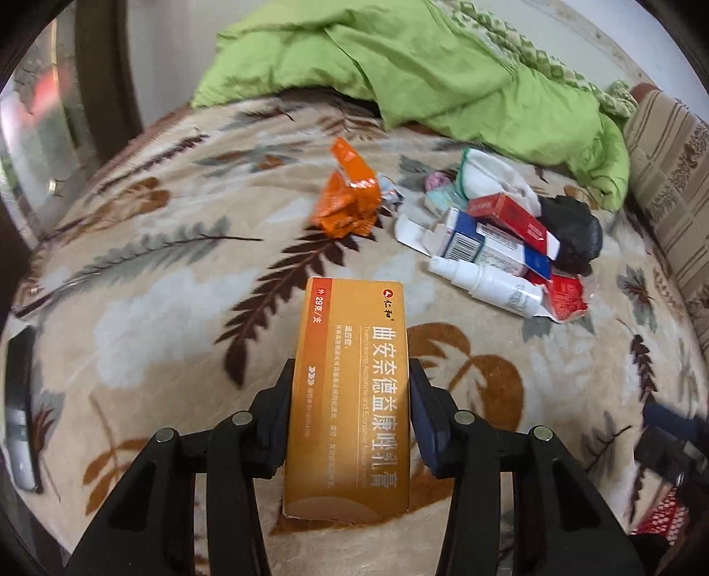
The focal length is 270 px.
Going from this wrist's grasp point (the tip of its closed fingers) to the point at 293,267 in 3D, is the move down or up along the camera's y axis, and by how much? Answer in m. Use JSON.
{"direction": "up", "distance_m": 0.056}

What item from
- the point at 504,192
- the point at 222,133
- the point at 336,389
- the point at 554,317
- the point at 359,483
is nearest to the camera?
the point at 359,483

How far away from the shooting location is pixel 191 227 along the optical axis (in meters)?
0.218

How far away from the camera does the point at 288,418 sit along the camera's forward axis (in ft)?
0.296

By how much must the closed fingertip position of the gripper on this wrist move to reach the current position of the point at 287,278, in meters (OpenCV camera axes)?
(-0.048, -0.047, 0.064)

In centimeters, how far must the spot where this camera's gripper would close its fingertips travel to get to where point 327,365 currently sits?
3.0

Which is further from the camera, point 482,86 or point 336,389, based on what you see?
point 482,86

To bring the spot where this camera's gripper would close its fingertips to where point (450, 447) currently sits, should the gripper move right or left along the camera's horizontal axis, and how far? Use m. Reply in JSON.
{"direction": "right", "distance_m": 0.029}

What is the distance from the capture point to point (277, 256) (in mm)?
207

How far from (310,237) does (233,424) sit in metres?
0.175

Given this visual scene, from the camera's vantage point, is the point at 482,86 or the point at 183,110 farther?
the point at 183,110

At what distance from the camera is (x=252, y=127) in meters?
0.368

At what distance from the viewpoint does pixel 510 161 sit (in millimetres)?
424

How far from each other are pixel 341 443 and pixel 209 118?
58.3cm

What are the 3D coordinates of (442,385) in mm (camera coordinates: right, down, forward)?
(56, 57, 157)

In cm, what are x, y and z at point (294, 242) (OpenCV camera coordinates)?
(-4.9, -4.3, 21.8)

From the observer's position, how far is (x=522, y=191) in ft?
0.755

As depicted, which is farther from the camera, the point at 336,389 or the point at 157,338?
the point at 157,338

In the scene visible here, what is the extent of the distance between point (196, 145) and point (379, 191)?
0.350 meters

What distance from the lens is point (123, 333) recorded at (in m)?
0.146

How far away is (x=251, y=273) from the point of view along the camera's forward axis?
0.193 m

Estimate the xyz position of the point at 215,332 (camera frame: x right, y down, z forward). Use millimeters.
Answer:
(-90, 24, 160)

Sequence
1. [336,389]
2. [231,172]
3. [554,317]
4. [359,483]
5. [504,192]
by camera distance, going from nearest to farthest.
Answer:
[359,483] → [336,389] → [554,317] → [504,192] → [231,172]

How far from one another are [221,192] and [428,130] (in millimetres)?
390

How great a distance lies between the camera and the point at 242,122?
1.258 feet

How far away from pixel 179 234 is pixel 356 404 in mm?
222

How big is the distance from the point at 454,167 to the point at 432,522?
0.405 metres
